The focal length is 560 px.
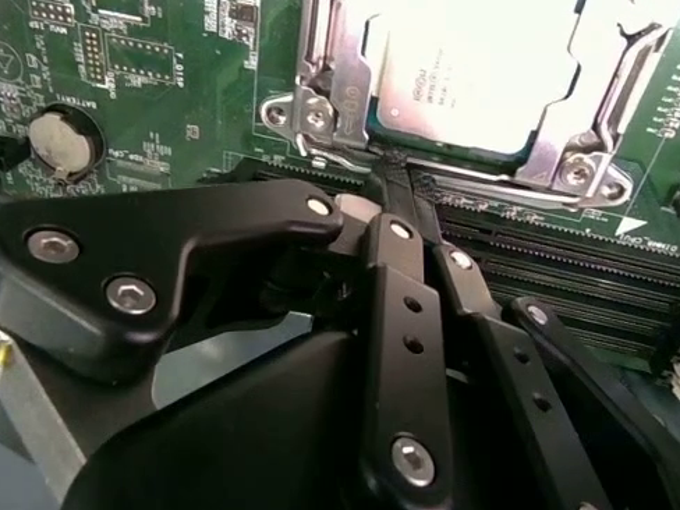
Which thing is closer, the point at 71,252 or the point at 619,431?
the point at 71,252

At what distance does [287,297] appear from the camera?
0.356 ft

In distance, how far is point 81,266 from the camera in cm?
7.2

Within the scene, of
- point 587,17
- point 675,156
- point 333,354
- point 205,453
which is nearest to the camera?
point 205,453

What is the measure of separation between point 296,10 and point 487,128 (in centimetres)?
5.6

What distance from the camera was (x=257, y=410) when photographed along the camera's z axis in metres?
0.070

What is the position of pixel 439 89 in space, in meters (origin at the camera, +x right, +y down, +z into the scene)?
(0.024, -0.040, 0.132)

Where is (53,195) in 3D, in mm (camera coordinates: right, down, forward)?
(-98, -20, 190)

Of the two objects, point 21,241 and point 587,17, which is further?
point 587,17

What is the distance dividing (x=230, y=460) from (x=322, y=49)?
0.337ft

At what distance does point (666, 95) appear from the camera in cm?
12.9

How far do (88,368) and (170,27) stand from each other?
10.7 cm

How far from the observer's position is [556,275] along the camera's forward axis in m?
0.164

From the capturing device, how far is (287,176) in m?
0.163

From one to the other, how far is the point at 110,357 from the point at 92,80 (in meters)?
0.119

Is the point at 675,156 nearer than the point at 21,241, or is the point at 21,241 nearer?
the point at 21,241

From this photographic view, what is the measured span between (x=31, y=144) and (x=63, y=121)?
0.025 meters

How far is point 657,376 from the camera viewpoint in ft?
0.567

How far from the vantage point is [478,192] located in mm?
155

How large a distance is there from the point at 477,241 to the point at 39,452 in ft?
0.410

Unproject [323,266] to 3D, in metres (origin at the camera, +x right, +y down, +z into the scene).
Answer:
(-0.003, 0.002, 0.109)

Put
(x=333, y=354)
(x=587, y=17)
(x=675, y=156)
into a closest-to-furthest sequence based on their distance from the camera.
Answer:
(x=333, y=354) → (x=587, y=17) → (x=675, y=156)

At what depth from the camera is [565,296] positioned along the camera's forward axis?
0.551 ft
